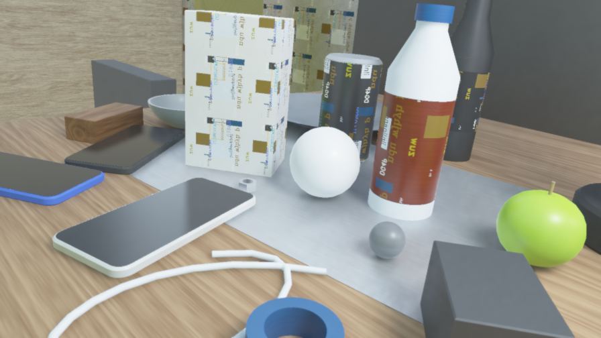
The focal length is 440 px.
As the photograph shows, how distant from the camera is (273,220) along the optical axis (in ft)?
1.209

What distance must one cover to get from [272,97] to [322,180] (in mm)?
101

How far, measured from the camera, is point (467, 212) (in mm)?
417

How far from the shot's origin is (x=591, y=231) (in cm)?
36.6

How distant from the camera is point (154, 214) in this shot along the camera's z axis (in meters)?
0.343

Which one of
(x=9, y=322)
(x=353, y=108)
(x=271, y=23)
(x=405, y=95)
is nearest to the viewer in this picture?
(x=9, y=322)

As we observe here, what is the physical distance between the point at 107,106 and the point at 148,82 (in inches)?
65.60

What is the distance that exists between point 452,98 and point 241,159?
0.216 metres

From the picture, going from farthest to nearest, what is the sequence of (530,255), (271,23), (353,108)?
(353,108) > (271,23) > (530,255)

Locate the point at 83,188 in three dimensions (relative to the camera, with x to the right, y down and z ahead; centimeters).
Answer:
(-19.2, 1.8, 38.8)

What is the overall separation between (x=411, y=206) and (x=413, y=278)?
9.5 centimetres

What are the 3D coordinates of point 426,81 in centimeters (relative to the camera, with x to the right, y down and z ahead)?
(10.0, -7.0, 34.9)

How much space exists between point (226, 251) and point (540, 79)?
69.4cm

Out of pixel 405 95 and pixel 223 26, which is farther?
pixel 223 26

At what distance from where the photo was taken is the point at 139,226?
0.323 meters

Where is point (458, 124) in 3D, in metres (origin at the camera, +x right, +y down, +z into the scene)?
(0.199, -0.056, 0.552)

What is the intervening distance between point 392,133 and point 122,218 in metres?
0.227

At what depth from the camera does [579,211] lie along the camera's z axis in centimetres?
31.7

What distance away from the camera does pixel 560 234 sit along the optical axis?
0.999 ft

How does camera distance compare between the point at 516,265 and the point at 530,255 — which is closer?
the point at 516,265

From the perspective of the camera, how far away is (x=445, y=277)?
224 mm

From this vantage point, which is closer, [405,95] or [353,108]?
[405,95]

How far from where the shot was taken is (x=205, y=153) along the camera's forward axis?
462 millimetres
